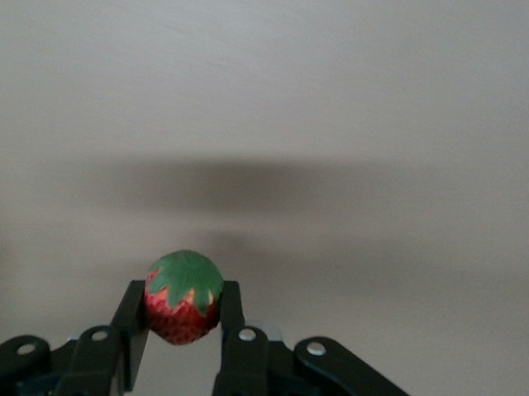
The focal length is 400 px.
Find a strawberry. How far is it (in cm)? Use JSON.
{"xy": [182, 282], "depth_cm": 13.8}
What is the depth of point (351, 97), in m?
0.215
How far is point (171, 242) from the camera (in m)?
0.233
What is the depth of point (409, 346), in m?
0.233
